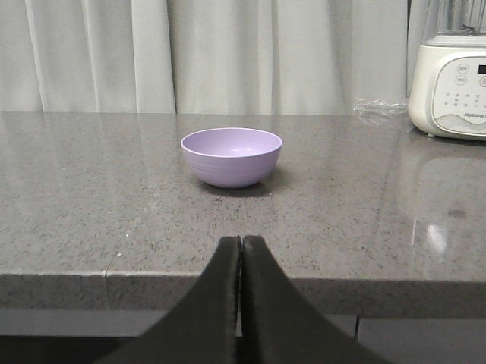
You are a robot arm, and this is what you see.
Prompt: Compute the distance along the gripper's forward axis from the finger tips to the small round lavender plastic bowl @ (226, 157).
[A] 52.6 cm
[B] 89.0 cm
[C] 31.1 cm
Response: [C]

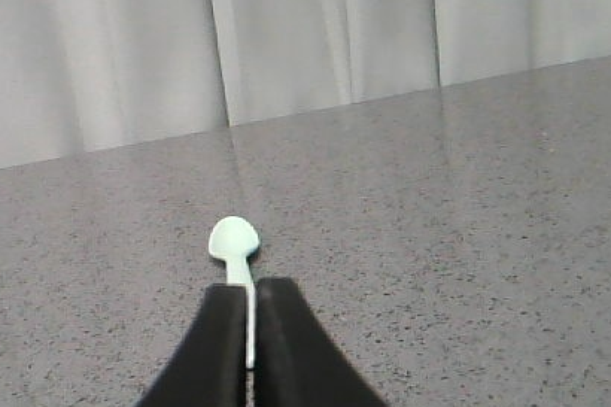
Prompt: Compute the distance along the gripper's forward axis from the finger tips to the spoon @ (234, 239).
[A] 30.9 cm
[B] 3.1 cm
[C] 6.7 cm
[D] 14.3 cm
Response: [A]

